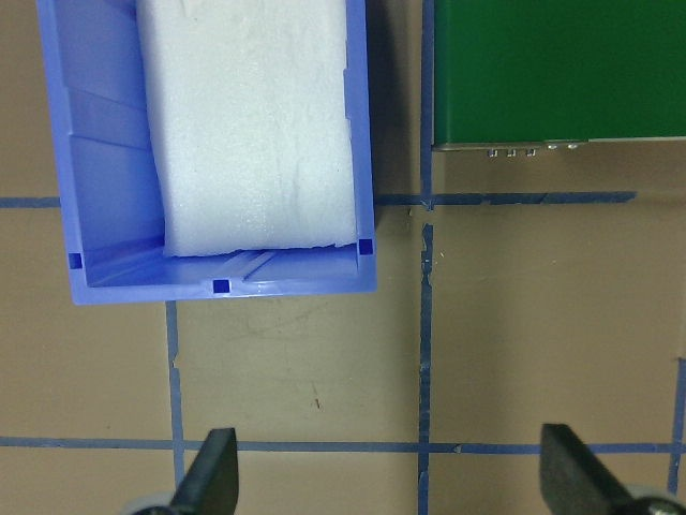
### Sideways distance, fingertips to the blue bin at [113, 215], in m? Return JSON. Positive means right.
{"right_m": -0.181}

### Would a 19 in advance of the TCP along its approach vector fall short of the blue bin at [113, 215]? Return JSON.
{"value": false}

